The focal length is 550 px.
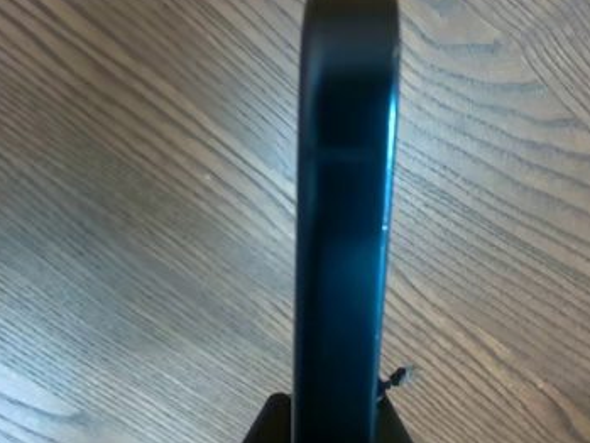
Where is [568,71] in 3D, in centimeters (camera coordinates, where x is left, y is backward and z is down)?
(-14.3, -28.3, -7.8)

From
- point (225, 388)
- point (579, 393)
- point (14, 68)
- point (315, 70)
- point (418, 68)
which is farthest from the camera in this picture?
point (579, 393)

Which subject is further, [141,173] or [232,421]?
[232,421]

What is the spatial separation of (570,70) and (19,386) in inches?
12.88

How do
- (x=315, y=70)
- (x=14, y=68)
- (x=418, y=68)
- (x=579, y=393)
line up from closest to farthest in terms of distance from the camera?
(x=315, y=70), (x=14, y=68), (x=418, y=68), (x=579, y=393)

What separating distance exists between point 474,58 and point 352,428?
24.8 cm

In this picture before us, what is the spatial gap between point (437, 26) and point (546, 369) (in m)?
0.209

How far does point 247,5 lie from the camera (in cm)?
25.3

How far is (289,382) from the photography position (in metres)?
0.301

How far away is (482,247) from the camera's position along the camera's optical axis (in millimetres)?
299

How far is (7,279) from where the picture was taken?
0.874 feet

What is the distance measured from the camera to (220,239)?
27.7 centimetres

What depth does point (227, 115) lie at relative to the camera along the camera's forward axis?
0.864ft

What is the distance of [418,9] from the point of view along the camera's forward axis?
265 mm

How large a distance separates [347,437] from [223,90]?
216 millimetres

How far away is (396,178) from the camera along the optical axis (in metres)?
0.282

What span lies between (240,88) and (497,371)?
0.217 metres

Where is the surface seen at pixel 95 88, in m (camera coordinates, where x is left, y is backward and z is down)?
(0.091, -0.252, -0.060)

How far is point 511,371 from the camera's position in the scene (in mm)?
321

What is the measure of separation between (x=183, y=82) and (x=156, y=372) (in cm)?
14.9

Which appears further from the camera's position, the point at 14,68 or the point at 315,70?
the point at 14,68

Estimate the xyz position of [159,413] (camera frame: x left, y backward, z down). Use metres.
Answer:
(0.072, -0.294, 0.103)

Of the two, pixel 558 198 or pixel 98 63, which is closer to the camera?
pixel 98 63
